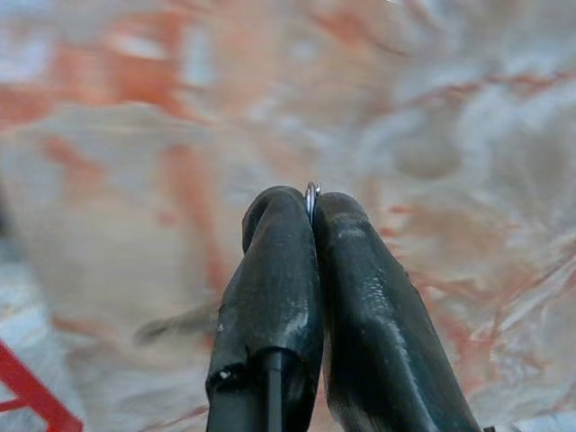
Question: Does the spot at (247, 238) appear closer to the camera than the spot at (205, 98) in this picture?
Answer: Yes

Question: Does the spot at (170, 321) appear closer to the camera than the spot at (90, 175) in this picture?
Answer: No

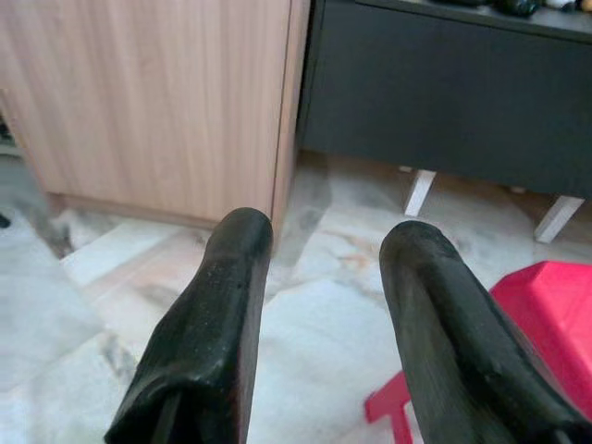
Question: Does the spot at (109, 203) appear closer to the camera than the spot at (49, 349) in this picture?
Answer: No

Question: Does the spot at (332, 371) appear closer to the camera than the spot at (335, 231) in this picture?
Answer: Yes

